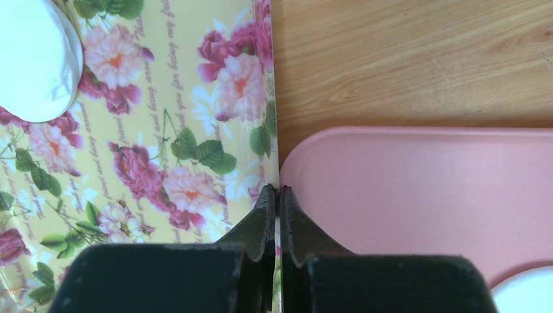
> I'd like the distance from the camera to the point at (217, 203).
Somewhere near 16.6 centimeters.
> How far do you reckon the floral plate at pixel (163, 131) is from the round white dumpling wrapper at pixel (32, 59)?
7.1 centimeters or so.
> Can you tell me which is farther away, the point at (271, 190) or the point at (99, 152)?
It would be the point at (99, 152).
> What's nearer the camera in this picture, the round white dumpling wrapper at pixel (32, 59) or the point at (54, 274)?
It's the round white dumpling wrapper at pixel (32, 59).
> How much is the distance from the point at (271, 190) to the point at (217, 203)?
Approximately 4.5 centimeters.
